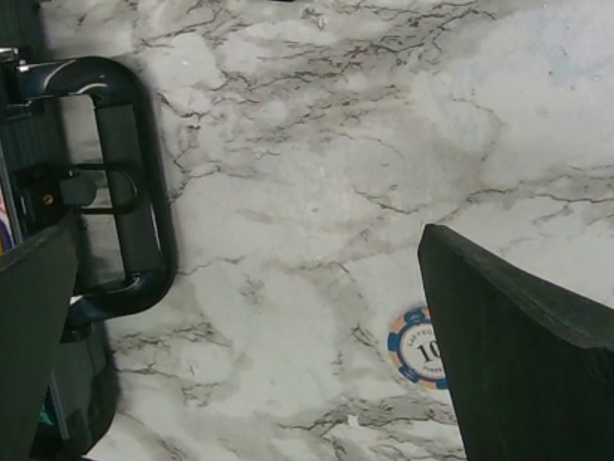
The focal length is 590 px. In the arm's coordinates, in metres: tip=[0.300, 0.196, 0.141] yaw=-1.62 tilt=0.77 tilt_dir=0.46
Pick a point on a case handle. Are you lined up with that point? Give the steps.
Case handle: pixel (122, 103)
Where the gripper would land if lowered straight down: (375, 150)
Error right in the image ≈ -0.122 m
Error up in the image ≈ 0.018 m
Image right, in the arm's axes = (cos(yaw), sin(yaw)) = (cos(-1.62), sin(-1.62)) = (-0.049, -0.999)
Image up, in the arm's axes = (-sin(yaw), cos(yaw)) = (0.999, -0.049)
Move = error right × image right + error up × image up = -0.122 × (-0.049, -0.999) + 0.018 × (0.999, -0.049) = (0.024, 0.121) m
New position = tip + move = (0.300, 0.196) + (0.024, 0.121) = (0.324, 0.317) m
Length of the move = √(0.024² + 0.121²) = 0.123 m
Lined up (within 0.02 m)? 0.123 ≥ 0.02, so no
